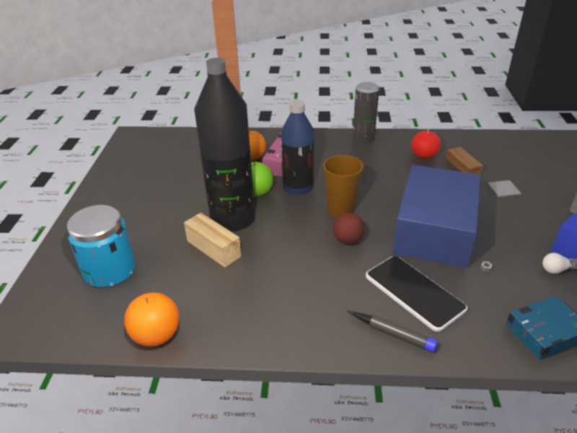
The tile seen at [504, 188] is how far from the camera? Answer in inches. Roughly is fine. 41 inches
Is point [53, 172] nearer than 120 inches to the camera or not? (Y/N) Y
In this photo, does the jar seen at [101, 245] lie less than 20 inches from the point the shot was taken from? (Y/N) N
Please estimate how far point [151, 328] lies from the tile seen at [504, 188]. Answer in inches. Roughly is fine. 29 inches
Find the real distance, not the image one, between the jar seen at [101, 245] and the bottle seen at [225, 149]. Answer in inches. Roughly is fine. 10 inches
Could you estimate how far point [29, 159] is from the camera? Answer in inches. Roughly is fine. 96 inches
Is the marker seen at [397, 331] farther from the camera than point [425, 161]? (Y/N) N
